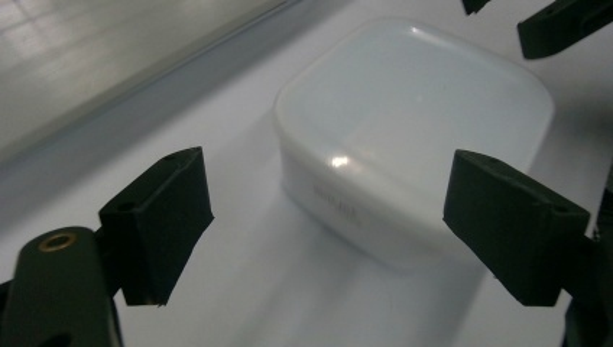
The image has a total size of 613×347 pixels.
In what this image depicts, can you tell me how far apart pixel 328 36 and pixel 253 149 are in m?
0.15

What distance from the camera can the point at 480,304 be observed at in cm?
16.3

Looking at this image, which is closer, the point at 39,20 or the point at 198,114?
the point at 198,114

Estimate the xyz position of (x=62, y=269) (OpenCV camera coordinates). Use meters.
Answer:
(-0.047, 0.019, 0.060)

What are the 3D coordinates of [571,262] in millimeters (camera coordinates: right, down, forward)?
(59, 20, 70)

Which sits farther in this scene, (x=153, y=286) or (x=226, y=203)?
(x=226, y=203)

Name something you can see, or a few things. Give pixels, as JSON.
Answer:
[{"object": "container", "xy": [412, 123]}]

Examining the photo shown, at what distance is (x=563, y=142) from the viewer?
233 millimetres

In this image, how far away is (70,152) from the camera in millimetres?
204

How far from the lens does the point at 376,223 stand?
18.6cm

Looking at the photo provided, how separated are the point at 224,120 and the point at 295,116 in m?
0.06

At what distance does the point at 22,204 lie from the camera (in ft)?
0.60

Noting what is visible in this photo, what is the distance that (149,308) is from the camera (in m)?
0.15

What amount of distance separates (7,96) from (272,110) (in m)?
0.18

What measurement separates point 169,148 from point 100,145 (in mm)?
46

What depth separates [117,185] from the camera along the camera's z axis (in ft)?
0.63

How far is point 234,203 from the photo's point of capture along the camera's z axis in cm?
19.0

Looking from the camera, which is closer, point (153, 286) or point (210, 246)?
point (153, 286)
